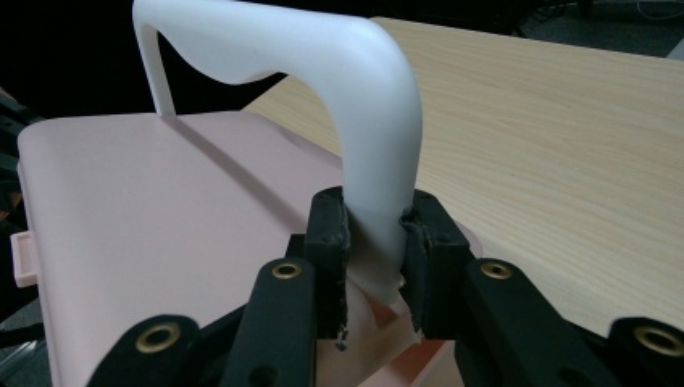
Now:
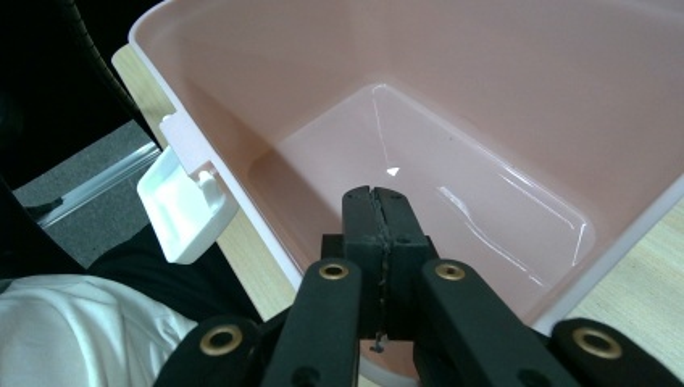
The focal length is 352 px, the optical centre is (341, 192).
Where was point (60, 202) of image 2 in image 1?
hidden
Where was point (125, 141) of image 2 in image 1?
hidden
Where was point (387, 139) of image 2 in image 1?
hidden
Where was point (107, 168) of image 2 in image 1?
hidden
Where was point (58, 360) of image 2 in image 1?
out of view
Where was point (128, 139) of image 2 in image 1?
hidden
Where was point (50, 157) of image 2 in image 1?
hidden
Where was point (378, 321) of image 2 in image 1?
on the gripper
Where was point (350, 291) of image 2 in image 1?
on the gripper
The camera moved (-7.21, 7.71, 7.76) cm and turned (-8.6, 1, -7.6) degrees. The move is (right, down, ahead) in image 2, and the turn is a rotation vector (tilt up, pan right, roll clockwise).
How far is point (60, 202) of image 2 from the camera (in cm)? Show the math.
Match in image 1: hidden, so can't triangulate
Depth ≈ 115.6 cm
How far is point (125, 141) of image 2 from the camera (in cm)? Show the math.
Match in image 1: hidden, so can't triangulate
Depth ≈ 126.9 cm
